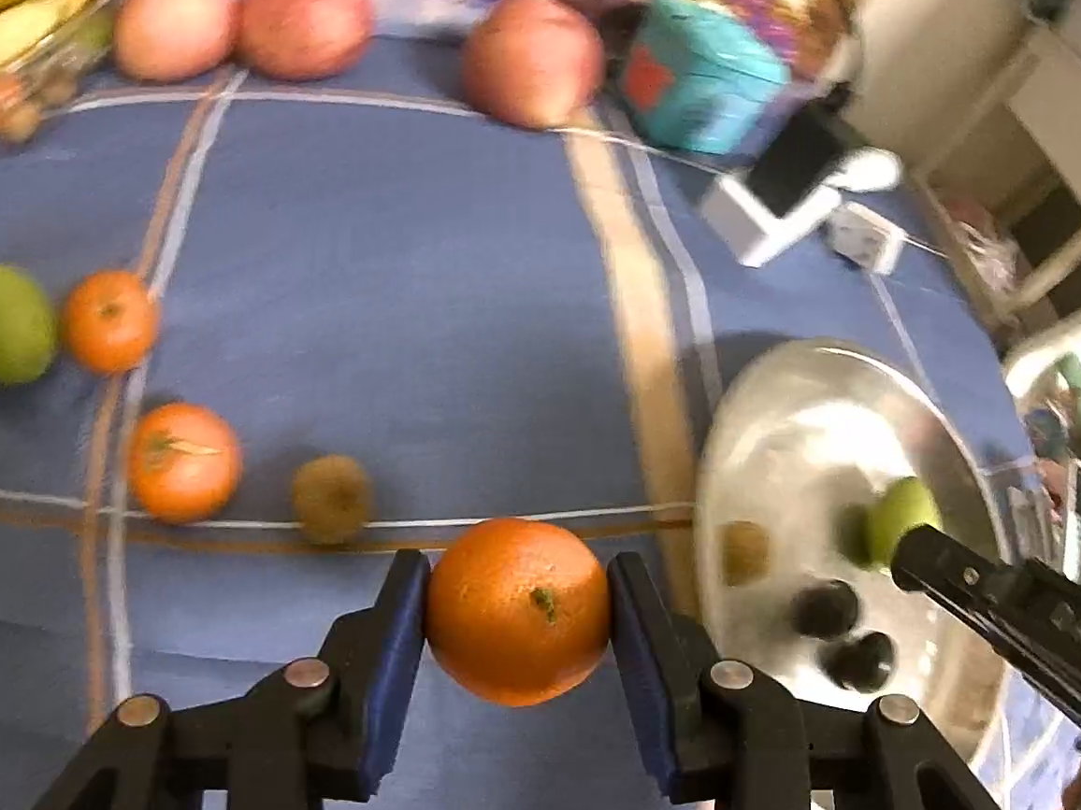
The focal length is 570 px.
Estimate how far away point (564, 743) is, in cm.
16.8
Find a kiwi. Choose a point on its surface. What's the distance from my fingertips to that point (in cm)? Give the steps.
Where the fingertips would meet: pixel (509, 561), depth ≈ 13.1 cm
Kiwi: pixel (332, 499), depth ≈ 16.4 cm
Forward = object depth - fingertip depth = 16.4 - 13.1 = 3.3 cm
Right of the fingertips ≈ -5.3 cm
Down from the fingertips ≈ -0.9 cm
Total distance = √(forward² + right² + down²) = √(3.3² + (-5.3)² + (-0.9)²) = 6.3 cm
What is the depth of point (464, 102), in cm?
29.5
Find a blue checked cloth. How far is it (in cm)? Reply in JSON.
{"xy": [361, 242], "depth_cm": 22.8}
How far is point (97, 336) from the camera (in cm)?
15.7
